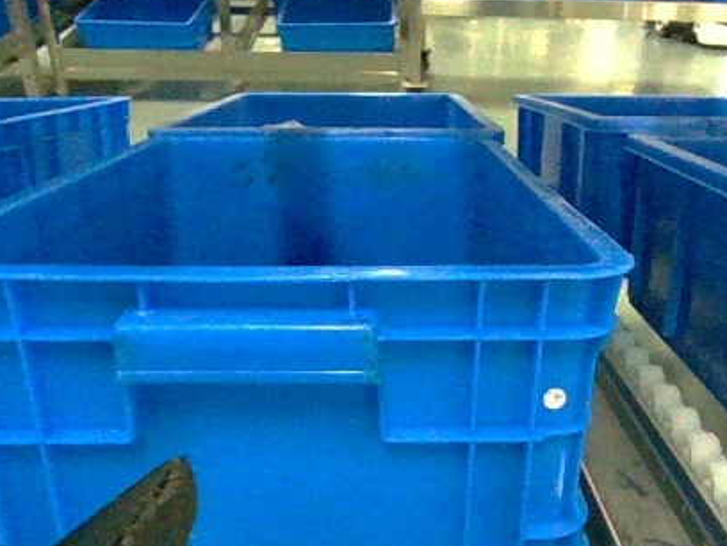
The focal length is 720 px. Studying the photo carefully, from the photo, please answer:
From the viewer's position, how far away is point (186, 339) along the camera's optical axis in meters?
0.28

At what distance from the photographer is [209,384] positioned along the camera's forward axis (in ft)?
1.00

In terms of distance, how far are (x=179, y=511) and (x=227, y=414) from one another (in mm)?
219

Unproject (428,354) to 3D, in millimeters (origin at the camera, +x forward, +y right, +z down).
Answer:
(298, 28, 34)

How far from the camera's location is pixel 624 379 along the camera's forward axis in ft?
1.96

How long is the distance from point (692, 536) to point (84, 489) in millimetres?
366

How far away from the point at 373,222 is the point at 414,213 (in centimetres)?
4.1

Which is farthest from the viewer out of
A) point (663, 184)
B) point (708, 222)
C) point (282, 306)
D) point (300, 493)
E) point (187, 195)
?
point (187, 195)

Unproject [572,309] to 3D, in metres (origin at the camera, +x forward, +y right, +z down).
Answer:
(0.291, 0.087, 0.015)

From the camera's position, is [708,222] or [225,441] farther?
[708,222]

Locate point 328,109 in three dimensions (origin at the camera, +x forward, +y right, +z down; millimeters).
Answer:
(1107, -52, -248)

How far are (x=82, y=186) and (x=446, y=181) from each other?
0.34m

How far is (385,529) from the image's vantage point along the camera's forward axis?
1.085 ft

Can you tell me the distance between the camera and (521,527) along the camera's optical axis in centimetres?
32.0

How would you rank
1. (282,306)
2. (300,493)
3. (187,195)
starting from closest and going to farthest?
(282,306) → (300,493) → (187,195)

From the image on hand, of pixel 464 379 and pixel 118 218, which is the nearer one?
pixel 464 379

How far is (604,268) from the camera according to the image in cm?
28.4

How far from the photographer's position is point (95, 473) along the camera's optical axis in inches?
12.69

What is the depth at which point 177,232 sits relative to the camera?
0.71m

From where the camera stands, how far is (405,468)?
1.044ft

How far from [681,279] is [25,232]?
49.6 cm

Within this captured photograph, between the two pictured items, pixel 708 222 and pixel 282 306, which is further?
pixel 708 222

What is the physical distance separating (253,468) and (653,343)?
1.676 feet
